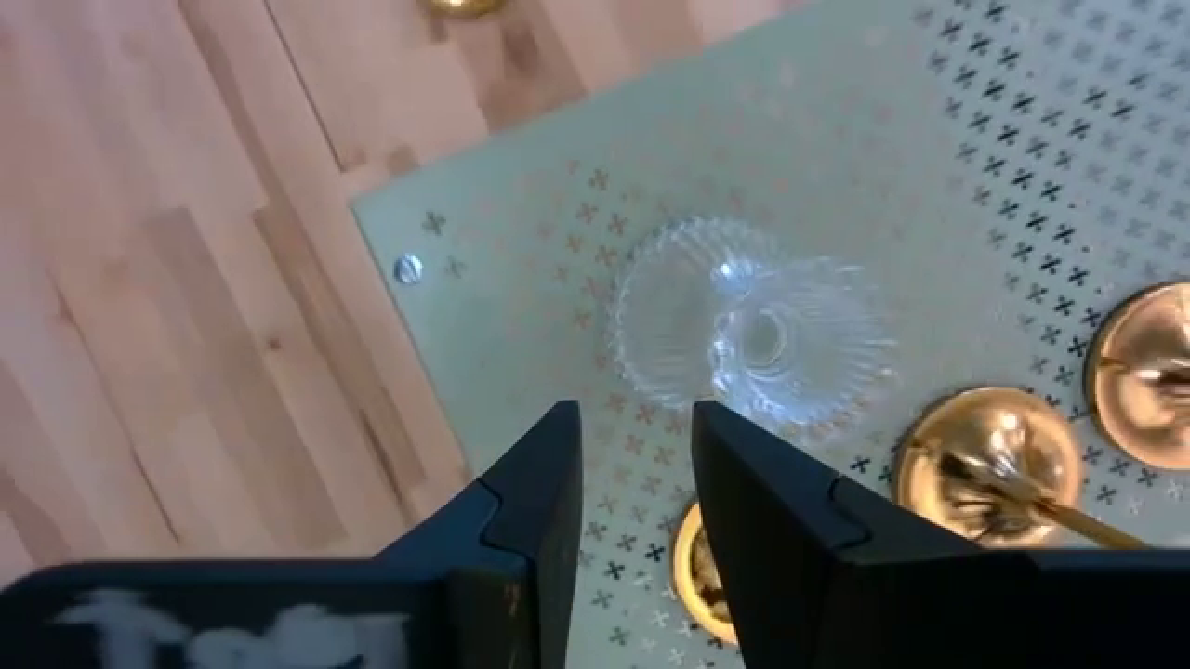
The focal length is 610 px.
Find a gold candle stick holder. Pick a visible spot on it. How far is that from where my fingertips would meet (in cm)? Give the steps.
Where the fingertips would meet: pixel (650, 433), depth ≈ 10.9 cm
Gold candle stick holder: pixel (1138, 363), depth ≈ 21.1 cm
Ahead = object depth - fingertip depth = 21.1 - 10.9 = 10.2 cm
Right of the fingertips ≈ 18.2 cm
Down from the fingertips ≈ -0.7 cm
Distance = √(ahead² + right² + down²) = √(10.2² + 18.2² + (-0.7)²) = 20.9 cm
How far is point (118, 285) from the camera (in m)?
0.346
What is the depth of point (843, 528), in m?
0.063
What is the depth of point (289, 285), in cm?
35.0
